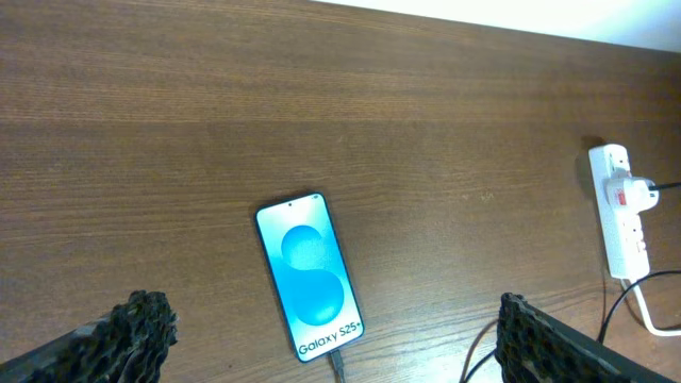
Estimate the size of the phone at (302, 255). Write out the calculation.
Physical span ≈ 15.7 cm
Endpoints: (286, 201), (332, 349)
Span in pixels = √((332 - 286)² + (349 - 201)²) = 155 px
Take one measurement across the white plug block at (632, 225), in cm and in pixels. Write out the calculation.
Physical span ≈ 20.6 cm
Endpoints: (618, 145), (642, 276)
Span in pixels = √((642 - 618)² + (276 - 145)²) = 133 px
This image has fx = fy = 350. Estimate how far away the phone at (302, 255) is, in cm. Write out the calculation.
Distance = focal length · physical span / span in pixels = 350 · 15.7 / 155 = 35.5 cm
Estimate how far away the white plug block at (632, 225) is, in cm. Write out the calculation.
Distance = focal length · physical span / span in pixels = 350 · 20.6 / 133 = 54.2 cm
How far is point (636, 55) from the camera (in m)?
0.65
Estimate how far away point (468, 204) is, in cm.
44.9
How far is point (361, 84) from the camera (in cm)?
41.5
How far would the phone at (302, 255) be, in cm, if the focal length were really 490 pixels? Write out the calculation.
Distance = focal length · physical span / span in pixels = 490 · 15.7 / 155 = 49.6 cm
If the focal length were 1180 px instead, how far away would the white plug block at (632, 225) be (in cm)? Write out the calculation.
Distance = focal length · physical span / span in pixels = 1180 · 20.6 / 133 = 182.8 cm
